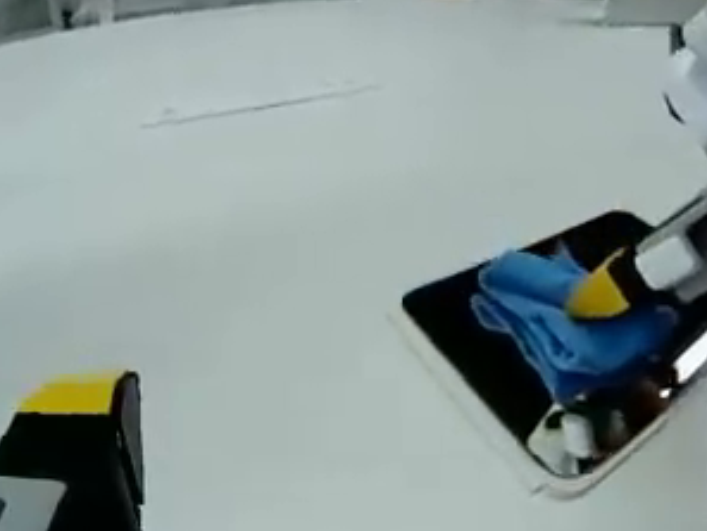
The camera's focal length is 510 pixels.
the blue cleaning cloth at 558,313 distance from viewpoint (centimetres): 28
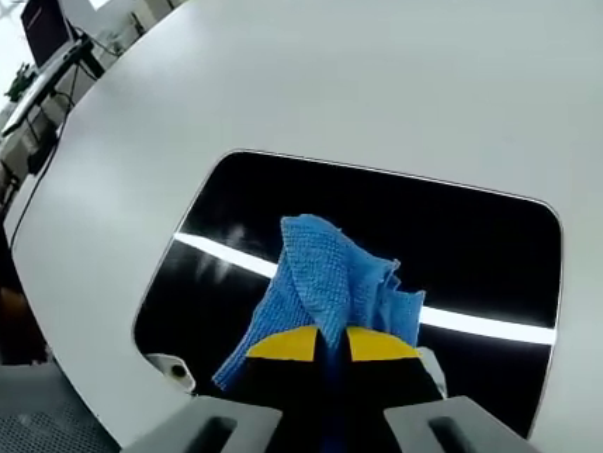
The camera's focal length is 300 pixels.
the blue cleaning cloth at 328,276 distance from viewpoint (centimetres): 11
